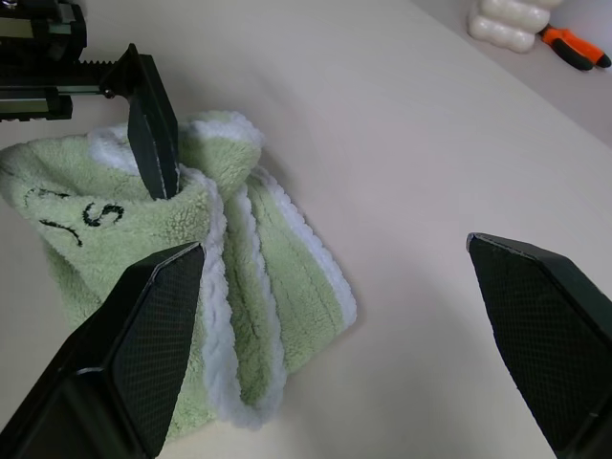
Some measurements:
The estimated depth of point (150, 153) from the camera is 143 millimetres.
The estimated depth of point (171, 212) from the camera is 132 millimetres.
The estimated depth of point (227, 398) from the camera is 138 millimetres.
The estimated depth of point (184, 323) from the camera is 85 millimetres.
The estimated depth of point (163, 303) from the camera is 75 millimetres.
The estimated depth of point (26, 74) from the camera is 144 millimetres.
